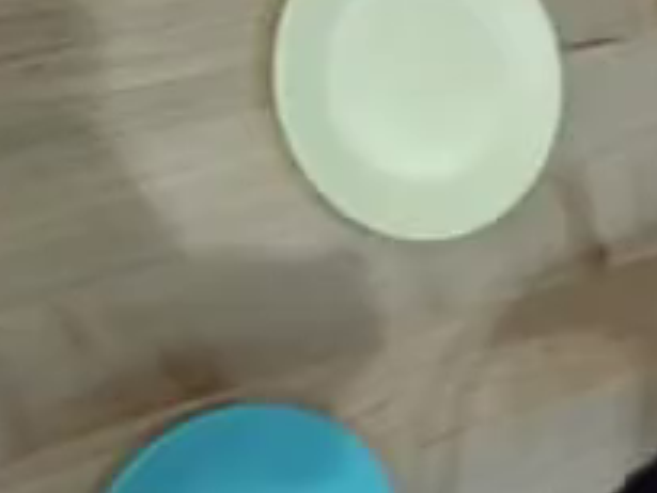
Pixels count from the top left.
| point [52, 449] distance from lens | 396 mm |
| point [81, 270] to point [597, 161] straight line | 205 mm |
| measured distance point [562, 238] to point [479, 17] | 92 mm |
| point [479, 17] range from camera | 442 mm |
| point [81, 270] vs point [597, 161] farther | point [597, 161] |
